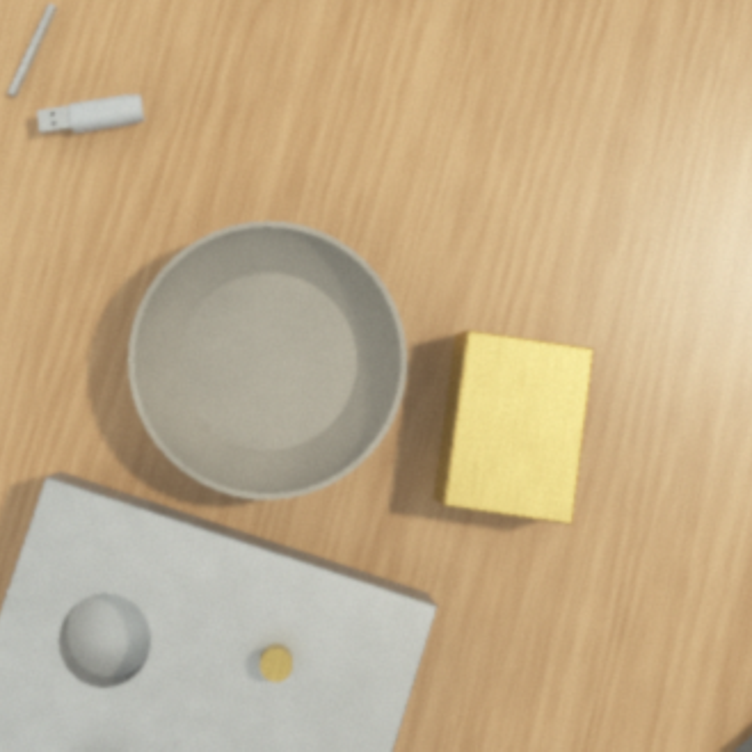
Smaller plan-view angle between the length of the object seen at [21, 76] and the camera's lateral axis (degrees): 67
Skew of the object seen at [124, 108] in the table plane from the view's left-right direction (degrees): 9
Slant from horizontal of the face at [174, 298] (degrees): 52
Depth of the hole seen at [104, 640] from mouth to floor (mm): 14
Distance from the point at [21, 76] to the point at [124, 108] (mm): 43
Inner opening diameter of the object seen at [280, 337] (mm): 92
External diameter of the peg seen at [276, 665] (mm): 11
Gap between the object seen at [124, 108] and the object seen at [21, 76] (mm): 12
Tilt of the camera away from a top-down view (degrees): 5
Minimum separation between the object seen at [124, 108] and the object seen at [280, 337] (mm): 56
